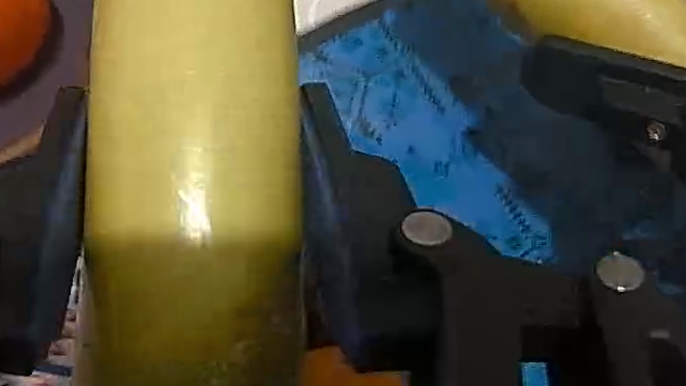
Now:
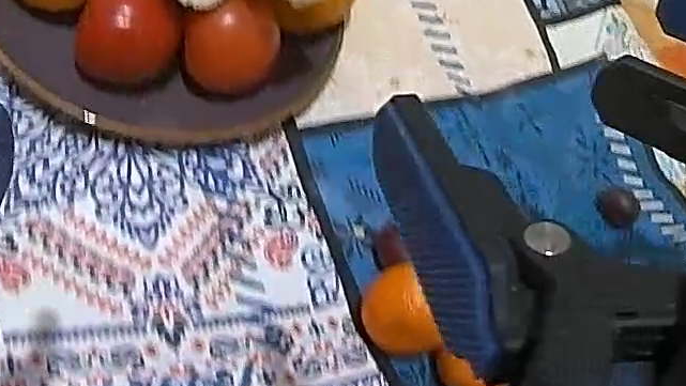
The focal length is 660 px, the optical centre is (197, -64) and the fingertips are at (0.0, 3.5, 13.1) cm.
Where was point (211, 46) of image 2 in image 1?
out of view
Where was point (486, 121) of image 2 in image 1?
[424, 31]
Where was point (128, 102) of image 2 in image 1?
out of view
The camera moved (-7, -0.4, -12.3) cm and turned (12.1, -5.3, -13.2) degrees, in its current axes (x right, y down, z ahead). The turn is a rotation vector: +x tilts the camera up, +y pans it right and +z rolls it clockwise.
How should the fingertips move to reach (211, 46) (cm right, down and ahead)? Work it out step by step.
Same point in image 1: out of view, so can't triangulate
Depth ~ 28.1 cm
Right of the camera = (x - centre x) * depth / focal length = (211 - 197) * 28.1 / 660 = 0.6 cm
Down from the camera = (y - centre y) * depth / focal length = (46 - (-64)) * 28.1 / 660 = 4.7 cm
From the fingertips = (right, down, depth) - fingertips = (0.6, 4.7, 28.1) - (0.0, 3.5, 13.1) = (0.6, 1.2, 15.0) cm
Would closing now pinch that exact spot? no
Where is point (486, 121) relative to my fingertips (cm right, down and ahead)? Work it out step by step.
Same point in image 1: (424, 31)
Lens distortion: too large to triangulate
Depth ~ 31.1 cm
Right of the camera ~ 15.1 cm
Down from the camera ~ 9.6 cm
From the fingertips = (right, down, depth) - fingertips = (15.1, 9.6, 31.1) - (0.0, 3.5, 13.1) = (15.1, 6.1, 18.0) cm
Would closing now pinch that exact spot? no
